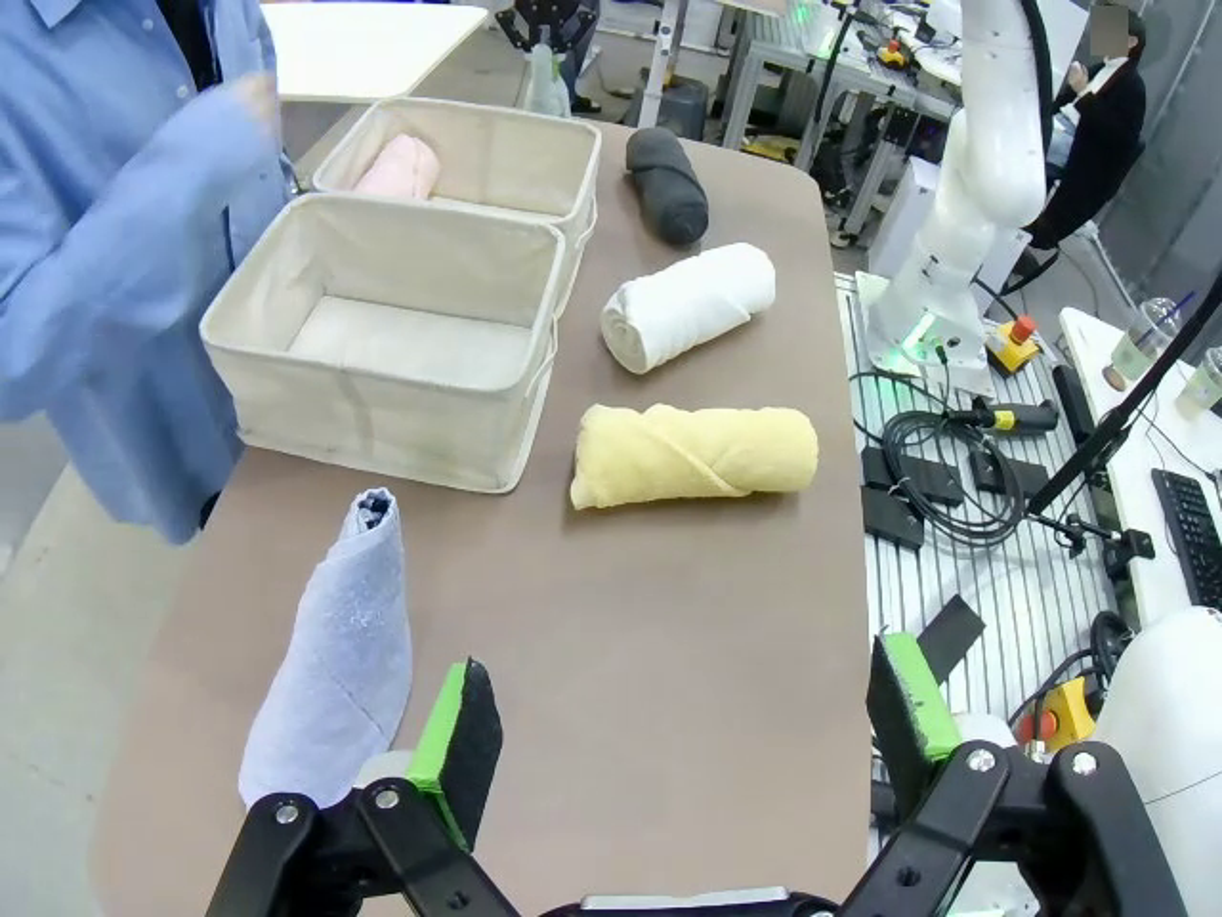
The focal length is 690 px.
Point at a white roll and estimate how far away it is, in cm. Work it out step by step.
Location: (688, 308)
Opposite edges: (670, 266), (708, 341)
Size in the image = sqrt((708 - 670)^2 + (341 - 266)^2) = 84 px
True size: about 8.9 cm
Distance from the camera = focal length * true size / size in the image = 690 * 8.9 / 84 = 73.1 cm
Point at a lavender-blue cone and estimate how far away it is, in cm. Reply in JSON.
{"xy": [346, 660], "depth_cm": 40.8}
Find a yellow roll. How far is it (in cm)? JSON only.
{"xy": [692, 457], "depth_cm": 57.8}
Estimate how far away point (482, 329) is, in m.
0.711
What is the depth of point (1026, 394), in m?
1.035
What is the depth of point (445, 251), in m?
0.651
